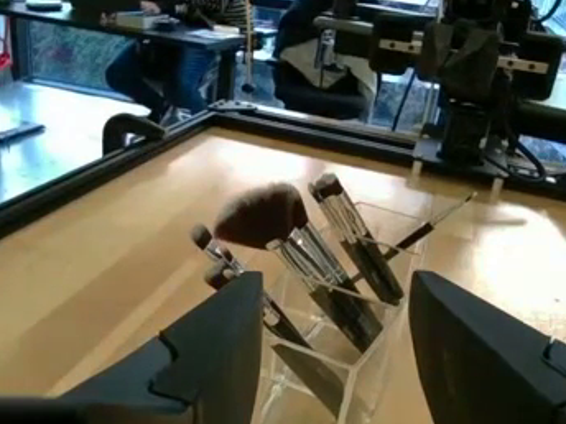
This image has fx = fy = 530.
How far from the camera would you say pixel (435, 179) is? Reply in plain English.
Pixel (435, 179) sits about 717 mm away.
Could you work out the distance between pixel (265, 193) and pixel (91, 357)? Reply in plain English.
Best guess: 158 mm.
Along the viewing direction, how far away is pixel (265, 193)? Reply in plain English.
The camera is 277 mm from pixel (265, 193).
Let me check the distance from pixel (249, 242) to pixel (102, 106). Reply in plain English.
~4130 mm
What's the depth of pixel (84, 364) in this frame? Reply in plain English.
I'd estimate 327 mm.
Quick one: depth of pixel (102, 106)? Reply in plain English.
About 4094 mm from the camera.
I need to know: is pixel (249, 242) nearer the camera than pixel (185, 92) is? Yes or no?
yes
From the camera, how far is pixel (91, 357)? Reply in plain English.
Somewhere near 332 mm.
